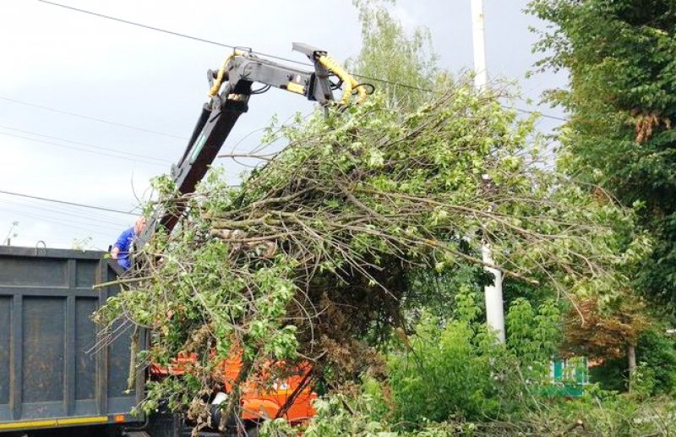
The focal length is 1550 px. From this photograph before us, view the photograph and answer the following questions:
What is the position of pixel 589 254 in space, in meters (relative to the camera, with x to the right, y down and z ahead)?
(1.87, 0.26, 11.51)

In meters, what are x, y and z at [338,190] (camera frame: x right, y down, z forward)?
(0.00, -0.22, 12.03)

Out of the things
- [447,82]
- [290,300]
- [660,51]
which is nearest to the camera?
[290,300]

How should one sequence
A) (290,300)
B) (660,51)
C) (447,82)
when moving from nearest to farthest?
1. (290,300)
2. (447,82)
3. (660,51)

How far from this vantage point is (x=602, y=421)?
1246 cm

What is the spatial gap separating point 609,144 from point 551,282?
10917mm

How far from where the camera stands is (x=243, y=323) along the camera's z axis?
1082 cm

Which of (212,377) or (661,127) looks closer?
(212,377)

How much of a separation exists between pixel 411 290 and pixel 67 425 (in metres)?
3.34

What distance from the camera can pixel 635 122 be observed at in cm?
2232

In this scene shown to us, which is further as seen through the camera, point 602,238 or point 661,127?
point 661,127

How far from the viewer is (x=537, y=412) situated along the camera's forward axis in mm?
13590

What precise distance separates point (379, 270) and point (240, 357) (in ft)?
6.24

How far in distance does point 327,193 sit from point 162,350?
1.78m

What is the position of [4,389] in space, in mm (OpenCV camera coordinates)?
(-2655, 1359, 12325)

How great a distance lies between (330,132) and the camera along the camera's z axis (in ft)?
39.3

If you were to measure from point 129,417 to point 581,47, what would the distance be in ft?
41.5

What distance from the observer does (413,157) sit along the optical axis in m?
12.5

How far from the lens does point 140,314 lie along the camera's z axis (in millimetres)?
11366

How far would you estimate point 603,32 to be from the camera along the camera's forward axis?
22889mm

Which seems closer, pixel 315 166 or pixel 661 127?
pixel 315 166

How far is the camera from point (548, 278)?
11.5 m

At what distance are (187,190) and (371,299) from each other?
3.35 meters
